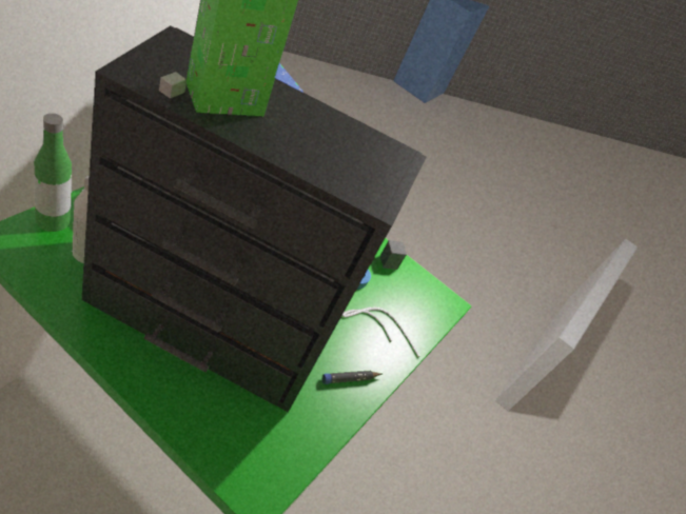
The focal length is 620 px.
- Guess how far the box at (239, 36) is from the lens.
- Around 70.2 cm.
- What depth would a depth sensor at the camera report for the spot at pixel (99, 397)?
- Looks like 192.2 cm.
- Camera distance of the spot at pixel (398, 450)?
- It's 217.2 cm away.
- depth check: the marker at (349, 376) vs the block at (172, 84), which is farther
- It would be the marker.
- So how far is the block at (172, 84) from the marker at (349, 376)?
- roughly 59.8 cm
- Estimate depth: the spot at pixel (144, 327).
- That's 100.9 cm.
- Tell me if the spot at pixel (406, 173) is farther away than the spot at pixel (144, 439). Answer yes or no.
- no
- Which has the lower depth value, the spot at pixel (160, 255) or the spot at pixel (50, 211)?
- It looks like the spot at pixel (160, 255) is nearer.
